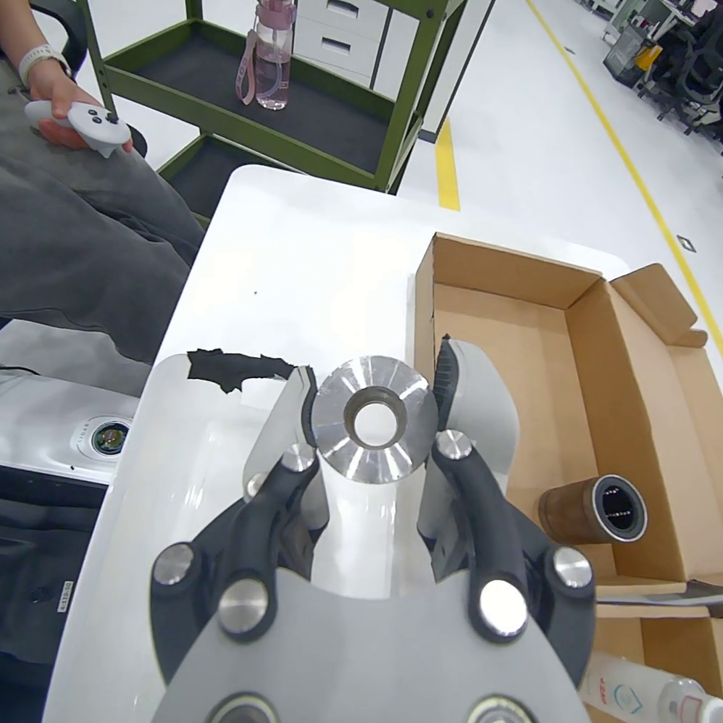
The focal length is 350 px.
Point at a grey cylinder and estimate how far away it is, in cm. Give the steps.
Pixel: (572, 503)
Opposite edges: (538, 512), (645, 507)
Apparent size = √((645 − 538)² + (512 − 507)²) = 107 px
Physical size ≈ 8.5 cm
Distance from the camera = focal length × physical size / apparent size = 350 × 8.5 / 107 = 27.8 cm
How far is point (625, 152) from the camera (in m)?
2.353
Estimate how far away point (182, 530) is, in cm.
25.3
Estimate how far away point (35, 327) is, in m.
0.808
